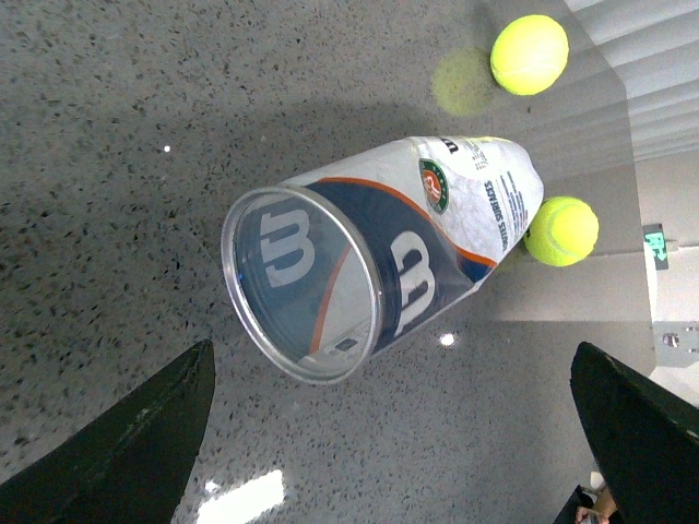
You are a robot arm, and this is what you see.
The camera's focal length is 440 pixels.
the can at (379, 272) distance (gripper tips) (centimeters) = 3.7
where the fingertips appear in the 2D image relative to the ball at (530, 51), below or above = below
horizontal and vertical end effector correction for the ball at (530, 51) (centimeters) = right 14.8 and up 4.5
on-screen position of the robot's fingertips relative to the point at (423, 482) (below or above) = above
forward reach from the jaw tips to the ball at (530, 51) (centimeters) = 33.8
